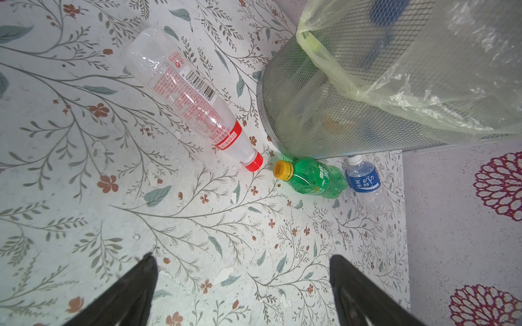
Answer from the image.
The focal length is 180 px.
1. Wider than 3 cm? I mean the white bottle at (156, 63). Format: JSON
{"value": true}
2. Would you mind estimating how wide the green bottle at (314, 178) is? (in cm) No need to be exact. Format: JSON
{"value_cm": 6}
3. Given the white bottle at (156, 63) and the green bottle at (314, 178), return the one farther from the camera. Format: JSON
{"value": "green bottle"}
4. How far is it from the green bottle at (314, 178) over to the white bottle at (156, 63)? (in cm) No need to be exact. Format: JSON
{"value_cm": 26}
